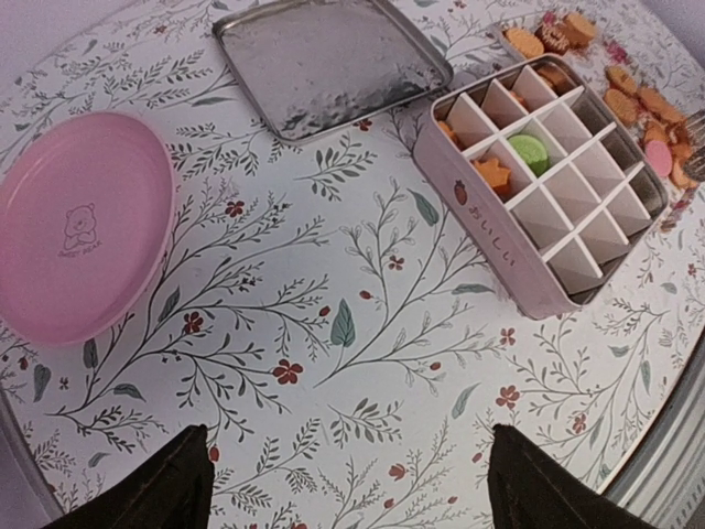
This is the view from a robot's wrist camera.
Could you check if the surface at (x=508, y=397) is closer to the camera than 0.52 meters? yes
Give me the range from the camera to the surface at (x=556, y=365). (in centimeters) 26.1 centimeters
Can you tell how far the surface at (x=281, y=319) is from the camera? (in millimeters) 255 millimeters
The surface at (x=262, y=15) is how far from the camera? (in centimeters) 33.1 centimeters
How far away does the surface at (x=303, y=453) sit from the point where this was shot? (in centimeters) 23.1 centimeters
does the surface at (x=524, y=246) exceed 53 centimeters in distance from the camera no
